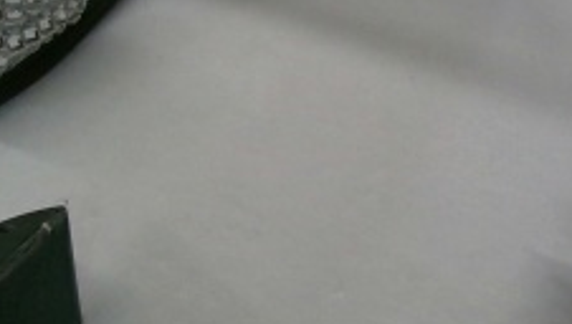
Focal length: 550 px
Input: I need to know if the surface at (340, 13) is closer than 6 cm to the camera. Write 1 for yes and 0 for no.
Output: 0
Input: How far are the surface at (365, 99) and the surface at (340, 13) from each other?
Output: 2.6 cm
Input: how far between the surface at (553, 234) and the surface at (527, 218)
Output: 0.6 cm
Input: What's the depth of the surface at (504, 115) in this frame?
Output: 12.4 cm
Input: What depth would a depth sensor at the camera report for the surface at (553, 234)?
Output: 11.0 cm
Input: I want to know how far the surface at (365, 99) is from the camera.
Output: 12.5 cm
